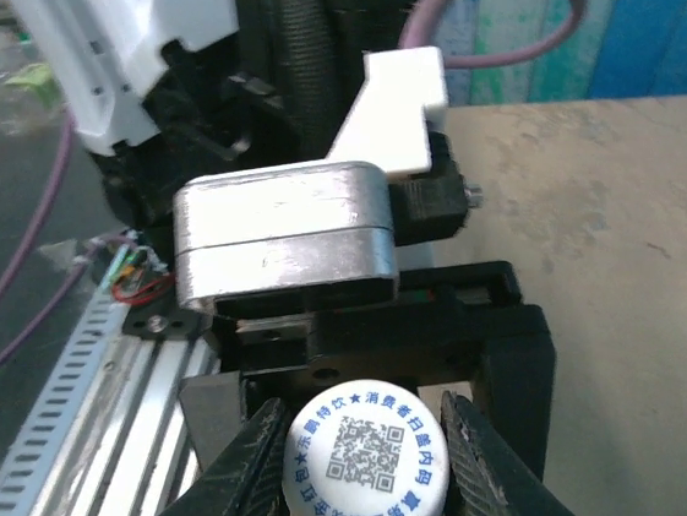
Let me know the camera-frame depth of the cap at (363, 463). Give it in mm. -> 81
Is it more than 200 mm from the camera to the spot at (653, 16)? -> yes
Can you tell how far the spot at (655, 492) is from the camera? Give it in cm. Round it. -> 29
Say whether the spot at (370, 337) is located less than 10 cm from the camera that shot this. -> no
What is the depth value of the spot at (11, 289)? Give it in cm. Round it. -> 48
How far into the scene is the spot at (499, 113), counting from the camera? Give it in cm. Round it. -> 59
